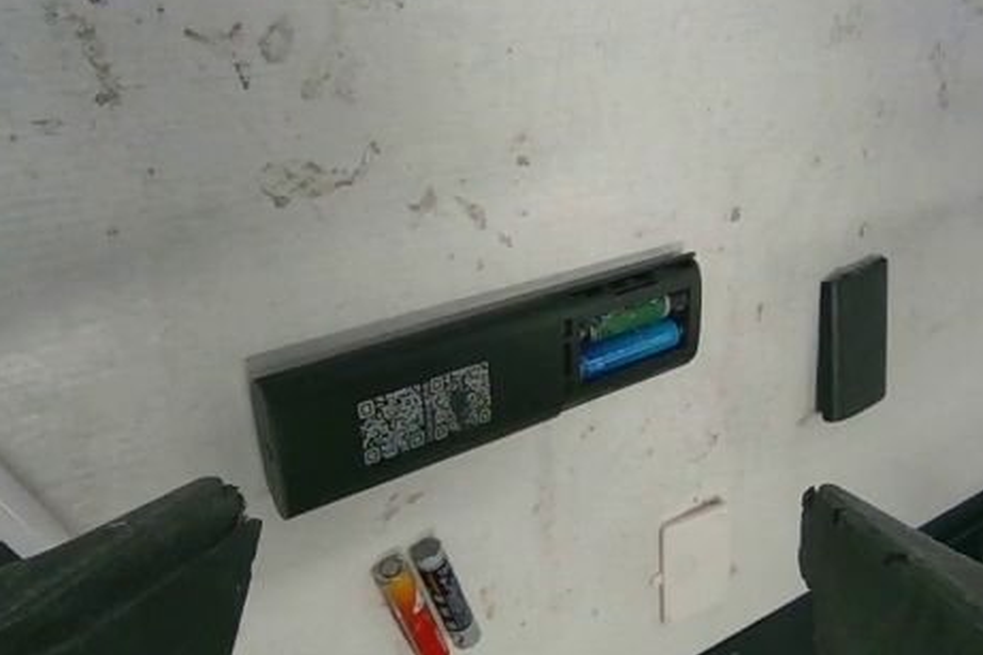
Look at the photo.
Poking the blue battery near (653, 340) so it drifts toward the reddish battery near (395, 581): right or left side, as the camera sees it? Right
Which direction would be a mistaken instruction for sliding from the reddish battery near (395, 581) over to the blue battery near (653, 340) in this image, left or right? Left
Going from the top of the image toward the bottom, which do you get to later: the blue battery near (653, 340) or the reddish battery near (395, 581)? The reddish battery
